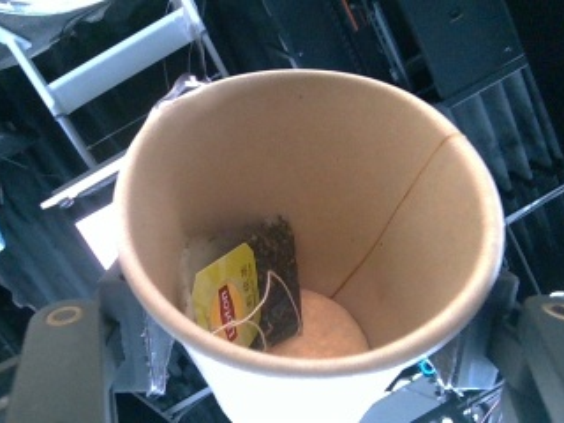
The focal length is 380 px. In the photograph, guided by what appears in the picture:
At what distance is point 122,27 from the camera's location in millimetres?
1459

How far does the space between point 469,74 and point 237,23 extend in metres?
1.00

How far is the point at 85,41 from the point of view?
57.00 inches

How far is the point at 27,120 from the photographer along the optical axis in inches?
62.29

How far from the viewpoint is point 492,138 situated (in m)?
2.42

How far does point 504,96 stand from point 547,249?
1.34 metres

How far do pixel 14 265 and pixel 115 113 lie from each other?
2.952ft

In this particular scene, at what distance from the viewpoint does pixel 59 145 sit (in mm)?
1652

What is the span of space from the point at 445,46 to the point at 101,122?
1.49m

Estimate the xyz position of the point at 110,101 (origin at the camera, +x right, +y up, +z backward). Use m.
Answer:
(-0.771, 0.495, -1.661)

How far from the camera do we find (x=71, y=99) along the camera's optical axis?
135.3 centimetres

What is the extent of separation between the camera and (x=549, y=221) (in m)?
2.87

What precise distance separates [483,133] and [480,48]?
0.92 metres

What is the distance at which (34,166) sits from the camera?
5.446 feet

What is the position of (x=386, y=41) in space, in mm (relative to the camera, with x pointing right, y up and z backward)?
(428, 700, -1606)

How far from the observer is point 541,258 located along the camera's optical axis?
300.1cm

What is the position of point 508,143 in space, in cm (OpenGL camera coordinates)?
(138.3, 41.6, -244.7)
